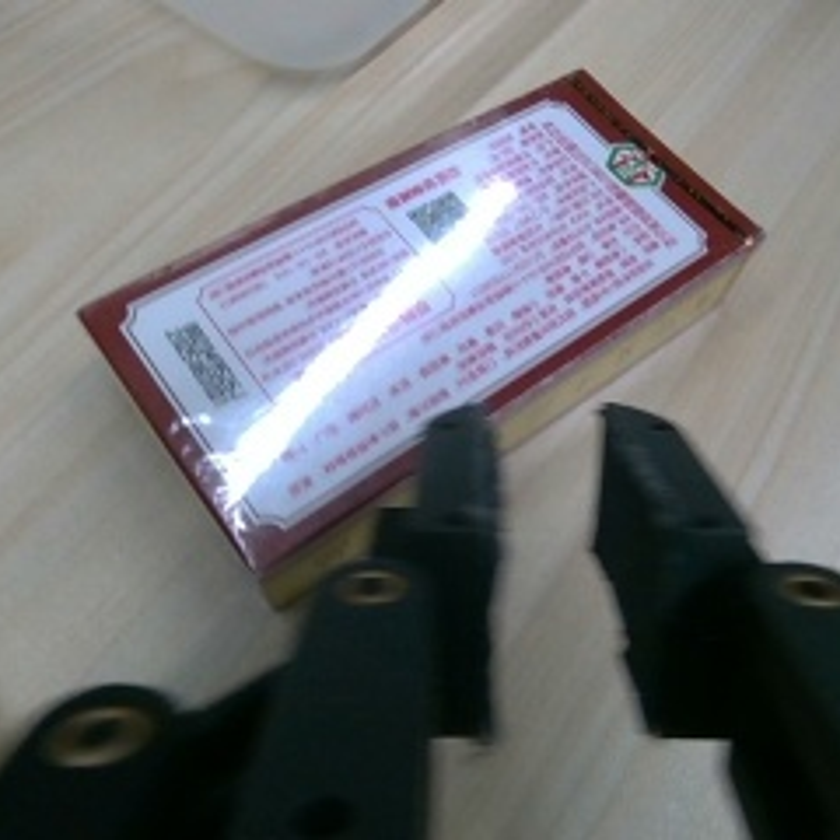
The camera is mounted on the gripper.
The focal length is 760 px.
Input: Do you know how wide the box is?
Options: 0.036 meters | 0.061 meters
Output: 0.061 meters
